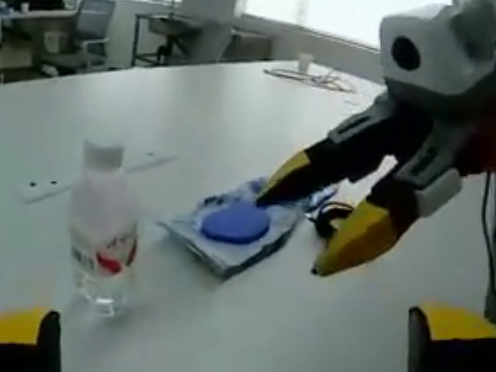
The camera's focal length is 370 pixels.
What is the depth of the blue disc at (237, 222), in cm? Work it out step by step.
True span ≈ 9.2 cm
Opposite edges: (201, 222), (269, 222)
Span in pixels = 269 - 201 = 68 px
Depth = focal length * true span / span in pixels = 370 * 9.2 / 68 = 50.1 cm
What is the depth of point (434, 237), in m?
0.55
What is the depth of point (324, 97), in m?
1.38
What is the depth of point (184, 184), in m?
0.59
